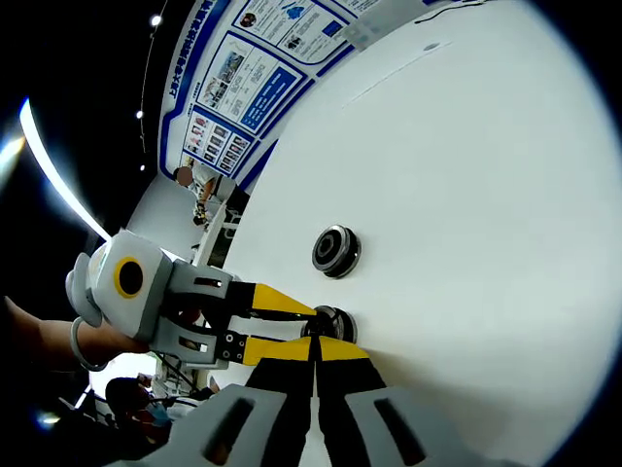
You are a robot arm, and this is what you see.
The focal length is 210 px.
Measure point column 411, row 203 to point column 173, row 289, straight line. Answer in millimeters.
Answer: 200 mm
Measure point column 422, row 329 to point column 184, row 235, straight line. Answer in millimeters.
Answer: 4470 mm
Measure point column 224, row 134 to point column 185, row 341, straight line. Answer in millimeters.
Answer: 3072 mm
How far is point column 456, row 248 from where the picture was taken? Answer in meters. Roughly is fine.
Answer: 0.10 m
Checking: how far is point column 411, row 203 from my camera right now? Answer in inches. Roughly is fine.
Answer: 6 in
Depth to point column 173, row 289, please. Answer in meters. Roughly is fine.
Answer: 0.14 m
